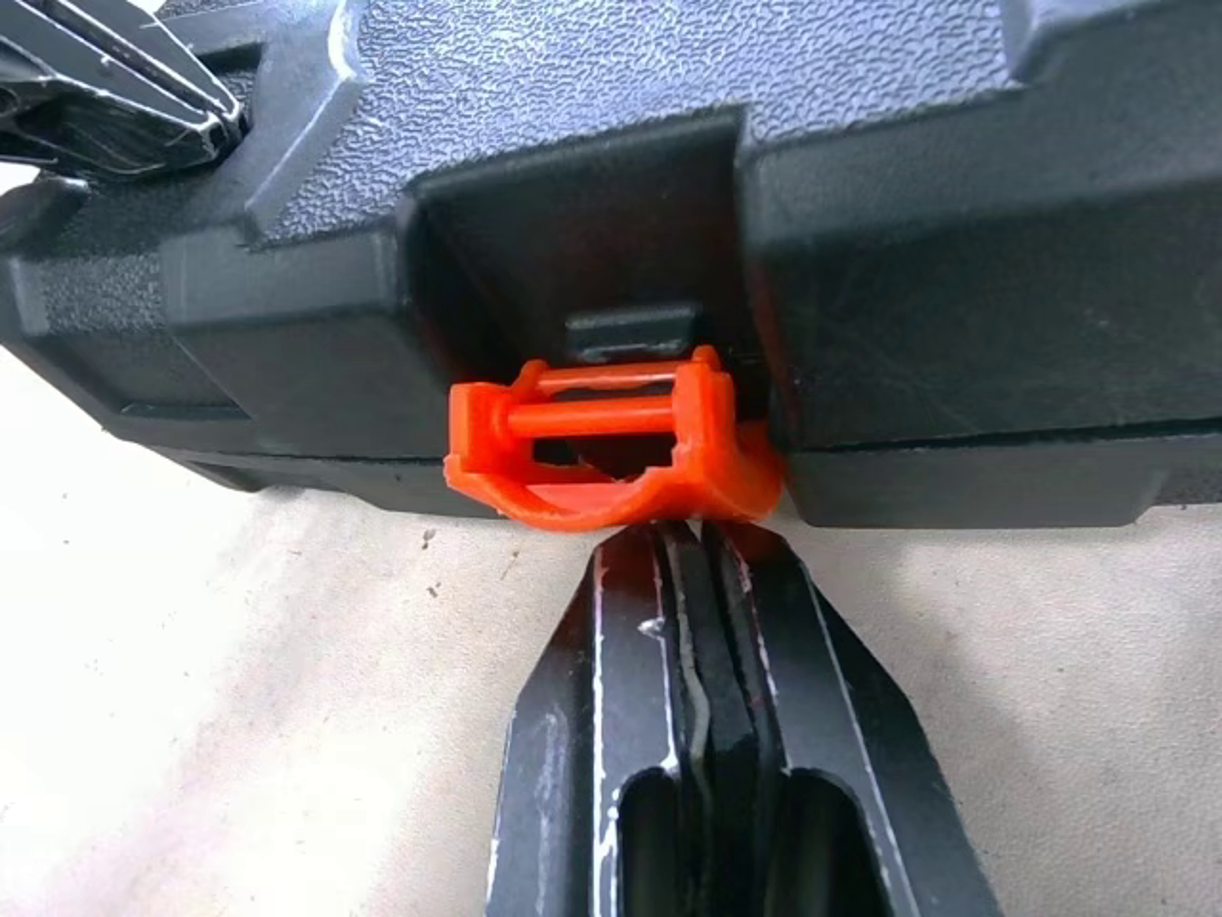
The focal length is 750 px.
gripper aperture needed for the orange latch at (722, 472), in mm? Around 16 mm
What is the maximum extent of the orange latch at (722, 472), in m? Around 0.033 m
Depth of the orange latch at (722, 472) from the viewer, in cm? Around 7.1 cm
